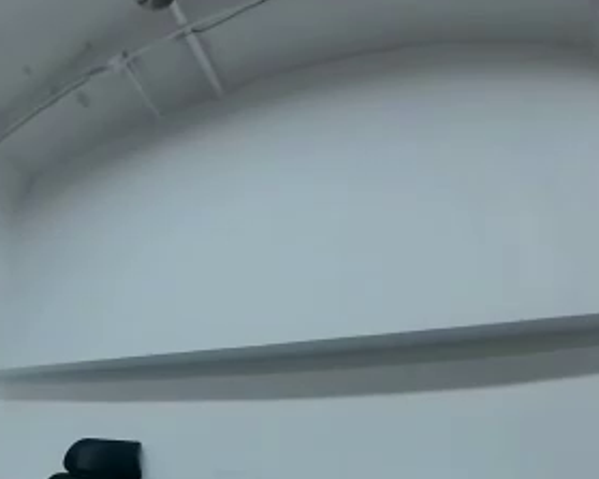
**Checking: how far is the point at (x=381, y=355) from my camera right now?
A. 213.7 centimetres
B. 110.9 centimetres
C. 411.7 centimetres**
B

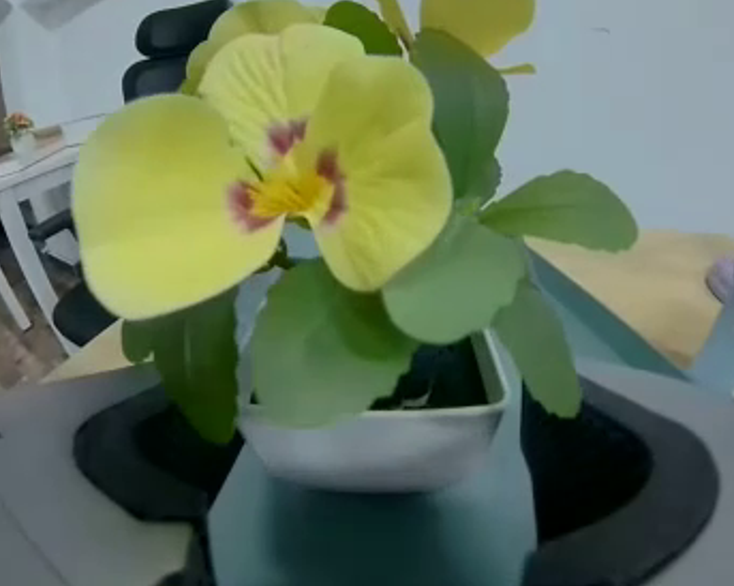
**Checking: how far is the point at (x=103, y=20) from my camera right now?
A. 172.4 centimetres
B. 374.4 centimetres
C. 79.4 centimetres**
C

